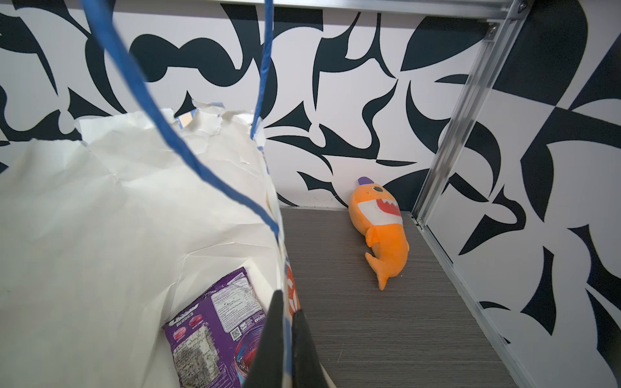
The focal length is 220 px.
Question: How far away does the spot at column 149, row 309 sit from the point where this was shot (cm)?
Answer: approx. 27.3cm

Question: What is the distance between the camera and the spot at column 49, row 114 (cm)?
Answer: approx. 48.6cm

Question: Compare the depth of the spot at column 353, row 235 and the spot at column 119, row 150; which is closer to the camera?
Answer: the spot at column 119, row 150

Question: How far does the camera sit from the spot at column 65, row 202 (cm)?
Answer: approx. 17.0cm

